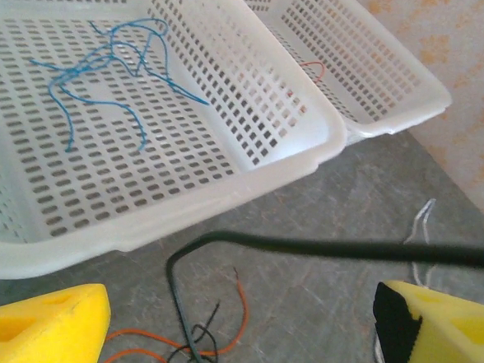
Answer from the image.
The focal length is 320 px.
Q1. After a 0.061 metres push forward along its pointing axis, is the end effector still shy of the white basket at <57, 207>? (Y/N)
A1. Y

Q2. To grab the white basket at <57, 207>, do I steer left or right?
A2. left

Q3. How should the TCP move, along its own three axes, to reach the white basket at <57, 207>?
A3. 0.136 metres to the left, 0.052 metres down and 0.136 metres forward

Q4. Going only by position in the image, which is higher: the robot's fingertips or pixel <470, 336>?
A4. the robot's fingertips

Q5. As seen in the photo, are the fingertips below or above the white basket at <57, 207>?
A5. below

